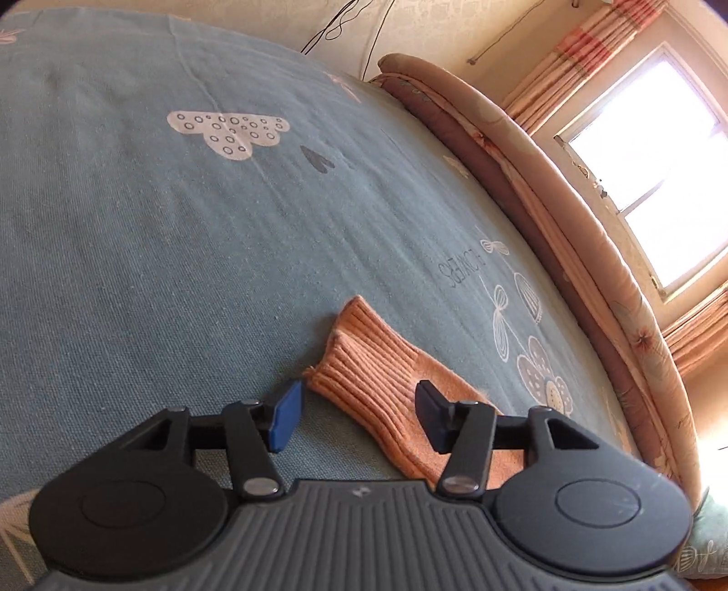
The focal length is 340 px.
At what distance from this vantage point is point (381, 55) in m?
1.333

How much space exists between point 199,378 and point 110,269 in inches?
2.71

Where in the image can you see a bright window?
(655, 173)

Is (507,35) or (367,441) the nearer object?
(367,441)

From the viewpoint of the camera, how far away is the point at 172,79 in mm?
231

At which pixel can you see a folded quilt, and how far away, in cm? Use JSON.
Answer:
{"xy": [569, 191], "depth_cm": 68.9}

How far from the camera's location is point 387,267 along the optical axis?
27.4 cm

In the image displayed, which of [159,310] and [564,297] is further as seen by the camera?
[564,297]

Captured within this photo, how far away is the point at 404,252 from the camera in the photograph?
30.5 cm

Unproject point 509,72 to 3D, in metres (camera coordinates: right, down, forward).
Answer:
(1.054, -1.645, 1.787)

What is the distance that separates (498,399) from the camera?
10.70 inches

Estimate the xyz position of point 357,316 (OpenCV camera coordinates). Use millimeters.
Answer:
(-1, 6, 200)

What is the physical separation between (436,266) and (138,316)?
0.887 ft

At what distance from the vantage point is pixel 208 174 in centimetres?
20.2

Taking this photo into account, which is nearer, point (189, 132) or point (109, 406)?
point (109, 406)

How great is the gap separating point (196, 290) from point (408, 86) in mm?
911

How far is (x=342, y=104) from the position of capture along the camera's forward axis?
0.461 meters

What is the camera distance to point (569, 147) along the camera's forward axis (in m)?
1.861

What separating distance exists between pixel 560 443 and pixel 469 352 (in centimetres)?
20.7

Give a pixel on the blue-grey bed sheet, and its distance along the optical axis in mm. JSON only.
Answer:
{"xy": [159, 250], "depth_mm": 152}
